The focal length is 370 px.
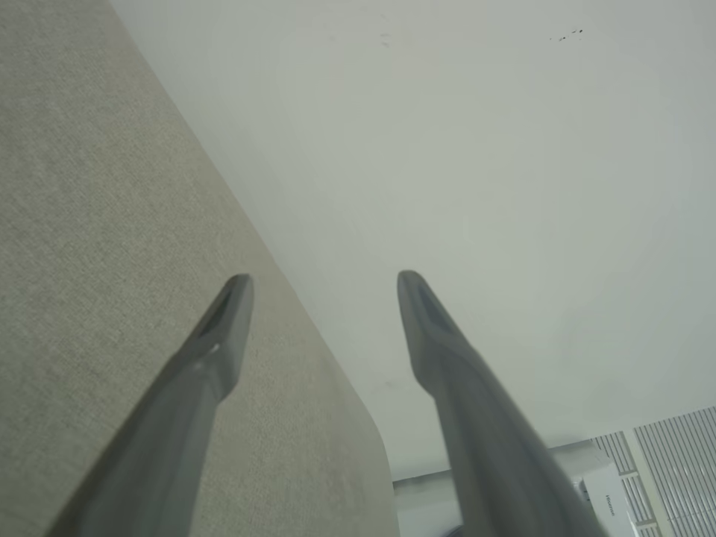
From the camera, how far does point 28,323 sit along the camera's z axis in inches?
6.12

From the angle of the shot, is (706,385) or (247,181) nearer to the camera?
(247,181)

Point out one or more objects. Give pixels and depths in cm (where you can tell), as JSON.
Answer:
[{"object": "white box", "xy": [594, 484]}, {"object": "plain white wall", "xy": [501, 149], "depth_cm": 62.7}]

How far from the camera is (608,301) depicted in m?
0.856

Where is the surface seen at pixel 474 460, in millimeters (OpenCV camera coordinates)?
(20, 32, 62)

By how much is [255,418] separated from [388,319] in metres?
0.548

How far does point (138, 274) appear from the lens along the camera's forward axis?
228 millimetres

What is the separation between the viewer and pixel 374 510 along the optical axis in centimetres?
51.8

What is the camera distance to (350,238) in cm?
69.8

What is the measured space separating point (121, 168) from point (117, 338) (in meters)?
0.123

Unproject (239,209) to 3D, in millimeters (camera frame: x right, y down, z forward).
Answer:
(-146, -72, 434)

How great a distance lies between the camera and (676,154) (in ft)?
2.152

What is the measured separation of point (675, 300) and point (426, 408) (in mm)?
668

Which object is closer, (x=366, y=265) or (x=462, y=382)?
(x=462, y=382)

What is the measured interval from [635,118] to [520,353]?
578mm

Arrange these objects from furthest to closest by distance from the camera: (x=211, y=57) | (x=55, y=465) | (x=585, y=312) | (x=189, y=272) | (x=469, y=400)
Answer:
(x=585, y=312)
(x=211, y=57)
(x=189, y=272)
(x=55, y=465)
(x=469, y=400)

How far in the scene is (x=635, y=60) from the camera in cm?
55.7

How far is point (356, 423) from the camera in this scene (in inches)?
22.76
